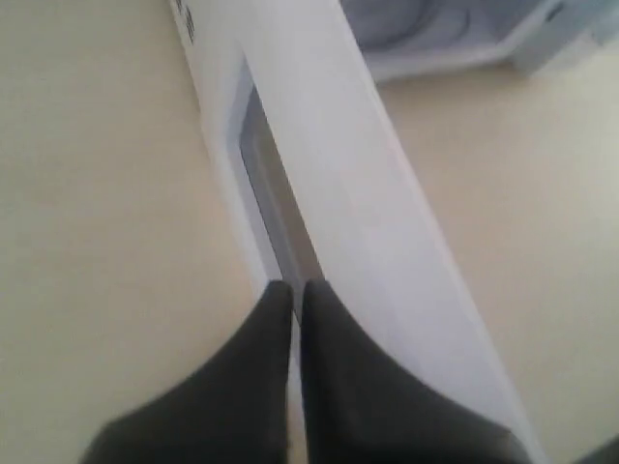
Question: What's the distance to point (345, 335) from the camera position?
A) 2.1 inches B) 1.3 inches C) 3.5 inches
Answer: C

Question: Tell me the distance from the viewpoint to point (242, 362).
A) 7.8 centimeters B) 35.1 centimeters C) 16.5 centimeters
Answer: A

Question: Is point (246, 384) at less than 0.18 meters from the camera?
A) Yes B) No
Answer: A

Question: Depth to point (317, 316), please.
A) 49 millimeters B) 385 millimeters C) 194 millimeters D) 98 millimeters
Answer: D

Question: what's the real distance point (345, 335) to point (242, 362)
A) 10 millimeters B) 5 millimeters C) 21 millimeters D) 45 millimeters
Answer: C

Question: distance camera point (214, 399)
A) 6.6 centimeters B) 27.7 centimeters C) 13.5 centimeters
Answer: A

